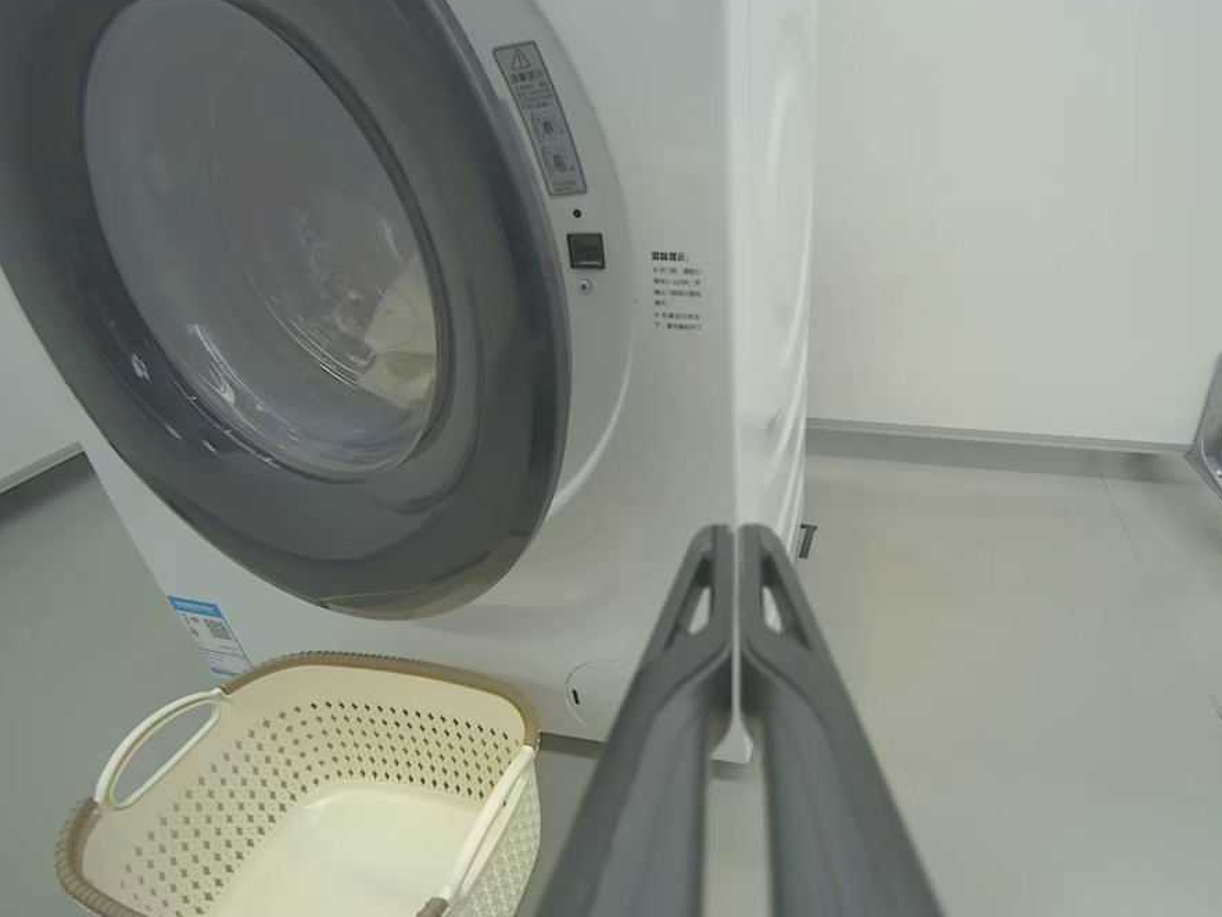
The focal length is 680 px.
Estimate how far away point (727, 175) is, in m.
0.344
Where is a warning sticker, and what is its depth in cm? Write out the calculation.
Position in the image: (674, 292)
Edge pixels: (675, 330), (678, 251)
Size in the image = √((678 - 675)² + (330 - 251)²) = 79 px
Physical size ≈ 4.2 cm
Depth = focal length × physical size / size in the image = 680 × 4.2 / 79 = 36.2 cm
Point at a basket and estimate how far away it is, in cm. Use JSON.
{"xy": [316, 853], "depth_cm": 54.1}
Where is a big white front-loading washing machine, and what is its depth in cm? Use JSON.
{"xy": [551, 128], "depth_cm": 35.5}
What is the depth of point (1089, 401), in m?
0.931
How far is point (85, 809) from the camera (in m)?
0.415
